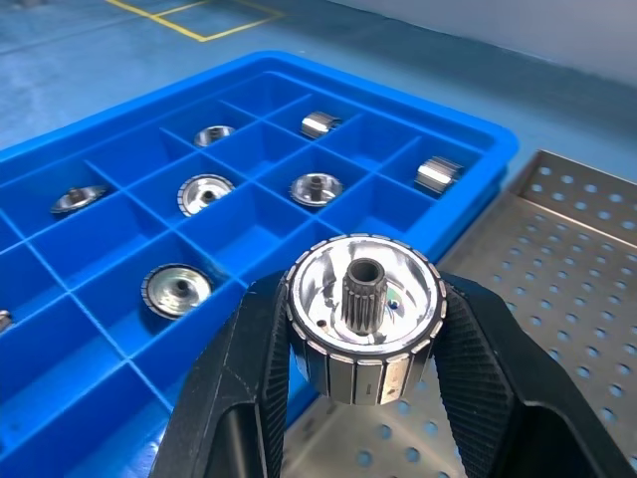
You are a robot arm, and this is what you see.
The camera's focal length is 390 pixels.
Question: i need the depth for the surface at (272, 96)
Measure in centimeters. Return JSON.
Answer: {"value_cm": 37.2}

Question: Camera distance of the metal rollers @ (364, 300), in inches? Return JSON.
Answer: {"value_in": 3.2}

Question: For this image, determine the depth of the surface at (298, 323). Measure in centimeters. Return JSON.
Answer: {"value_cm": 8.2}

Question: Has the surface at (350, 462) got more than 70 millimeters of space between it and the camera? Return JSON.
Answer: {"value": true}

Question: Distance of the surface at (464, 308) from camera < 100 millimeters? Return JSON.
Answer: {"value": true}

